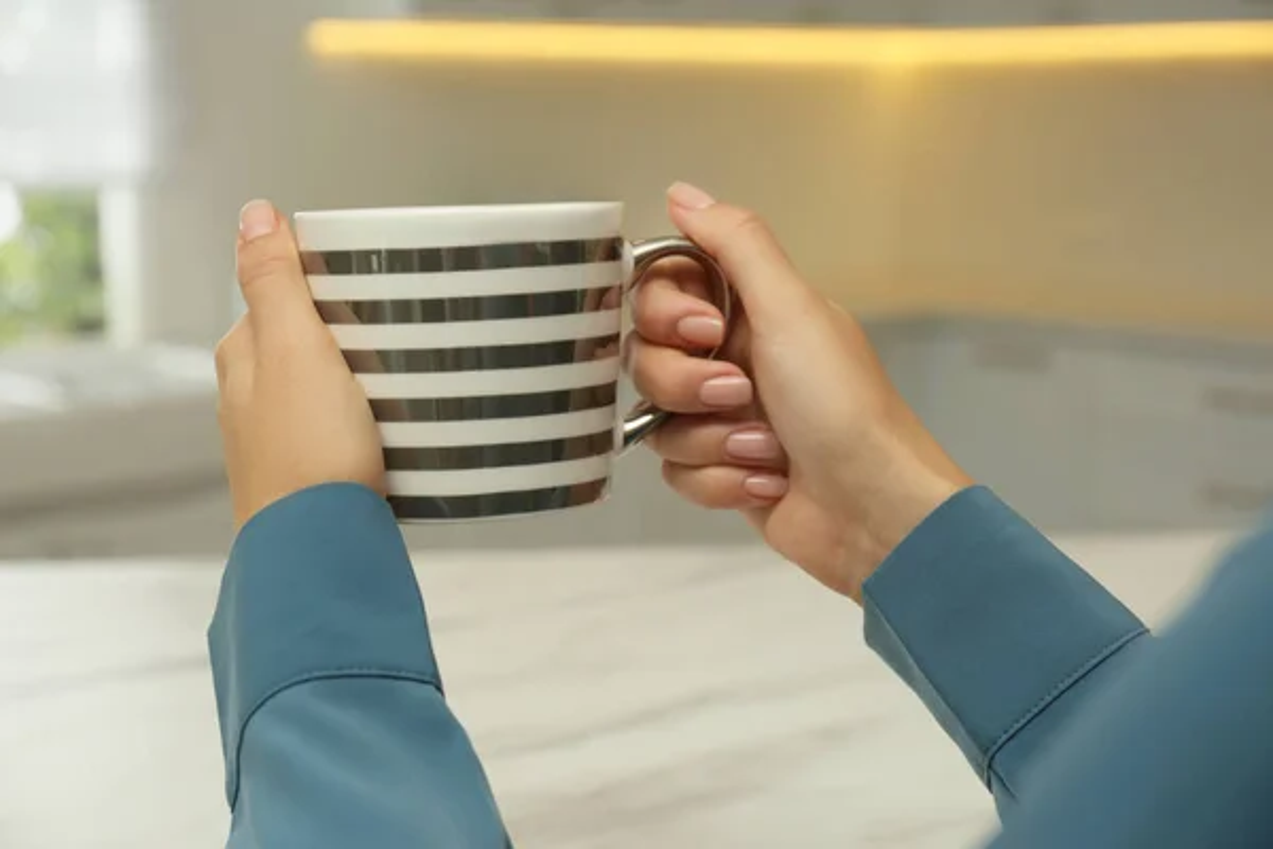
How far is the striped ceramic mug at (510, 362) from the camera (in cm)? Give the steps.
Edges: (313, 302), (729, 302)
True span ≈ 14.4 cm
Span in the image = 729 - 313 = 416 px
Focal length ≈ 1470 px
Distance from the camera = focal length * true span / span in the image = 1470 * 14.4 / 416 = 50.9 cm
